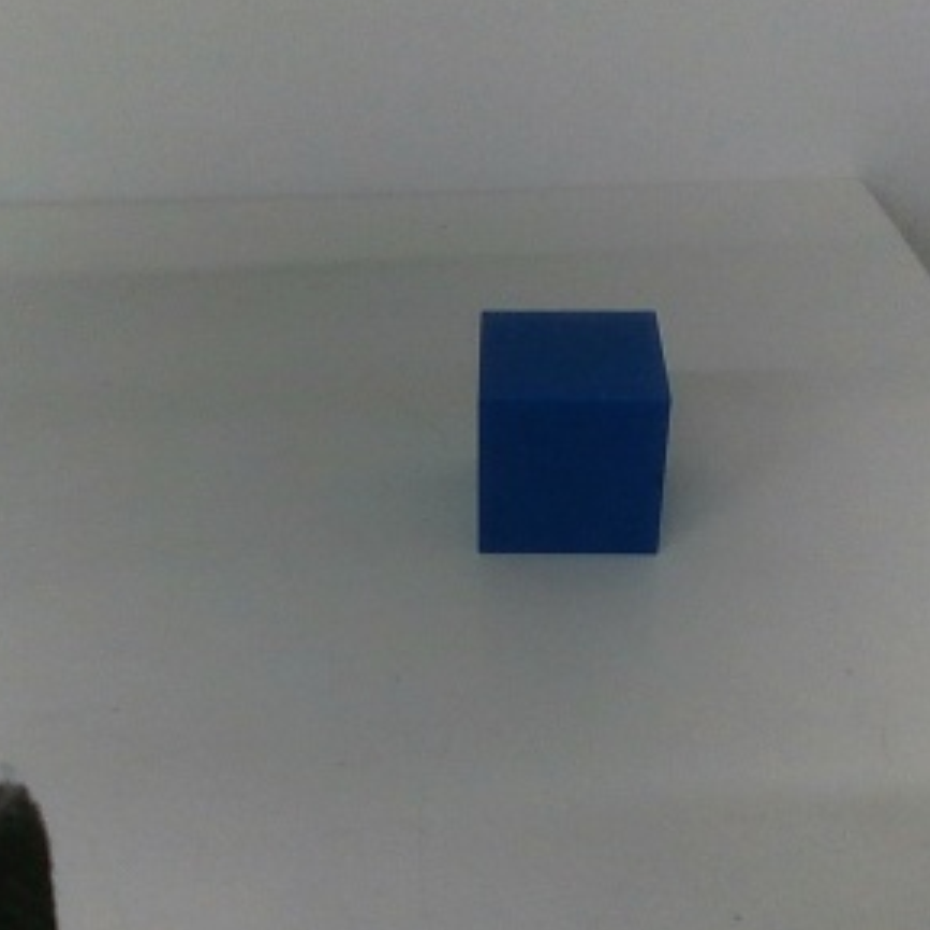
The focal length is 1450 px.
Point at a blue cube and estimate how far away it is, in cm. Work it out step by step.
Position in the image: (571, 429)
Edges: (574, 313), (574, 551)
Size in pixels = 551 − 313 = 238 px
Physical size ≈ 6.5 cm
Depth = focal length × physical size ÷ size in pixels = 1450 × 6.5 ÷ 238 = 39.6 cm
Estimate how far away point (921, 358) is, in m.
0.479
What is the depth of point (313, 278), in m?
0.543
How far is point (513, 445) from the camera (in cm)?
37.3
